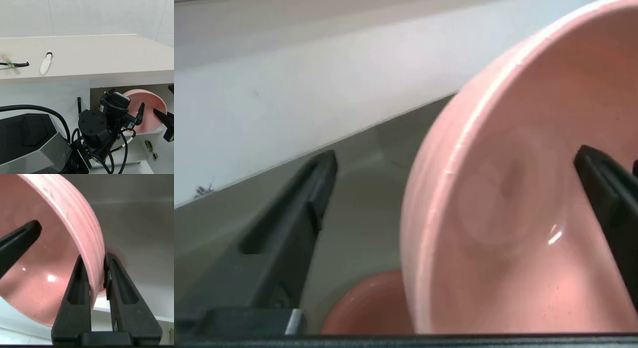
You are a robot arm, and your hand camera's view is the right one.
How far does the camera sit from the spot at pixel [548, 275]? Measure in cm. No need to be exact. Estimated at 16 cm.
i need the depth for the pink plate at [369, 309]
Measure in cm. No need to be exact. The depth is 39 cm.
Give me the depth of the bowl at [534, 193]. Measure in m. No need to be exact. I'd estimate 0.16 m.
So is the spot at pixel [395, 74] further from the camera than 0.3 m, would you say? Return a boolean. False
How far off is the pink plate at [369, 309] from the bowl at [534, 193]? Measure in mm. Somewhere around 303 mm.
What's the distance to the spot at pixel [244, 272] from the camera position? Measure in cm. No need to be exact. Close to 8 cm.
